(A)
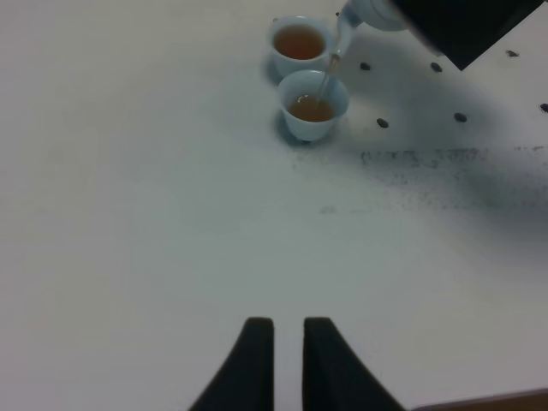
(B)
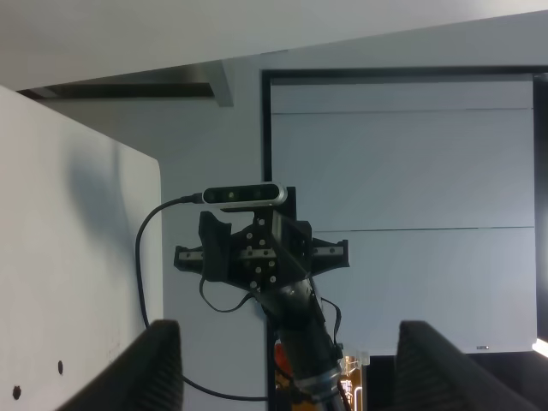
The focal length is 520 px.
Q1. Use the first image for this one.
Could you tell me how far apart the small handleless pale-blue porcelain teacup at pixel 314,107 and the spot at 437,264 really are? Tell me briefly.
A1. Approximately 16.1 centimeters.

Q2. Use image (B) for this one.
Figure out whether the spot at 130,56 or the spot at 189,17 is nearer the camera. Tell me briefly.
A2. Going with the spot at 189,17.

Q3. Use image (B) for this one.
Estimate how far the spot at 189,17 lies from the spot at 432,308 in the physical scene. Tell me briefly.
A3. Approximately 147.2 centimeters.

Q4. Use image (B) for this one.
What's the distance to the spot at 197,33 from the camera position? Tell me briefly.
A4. Its depth is about 48.6 centimeters.

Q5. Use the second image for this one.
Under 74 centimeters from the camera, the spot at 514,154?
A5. No.

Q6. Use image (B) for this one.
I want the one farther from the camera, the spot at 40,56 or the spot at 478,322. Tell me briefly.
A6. I think the spot at 478,322.

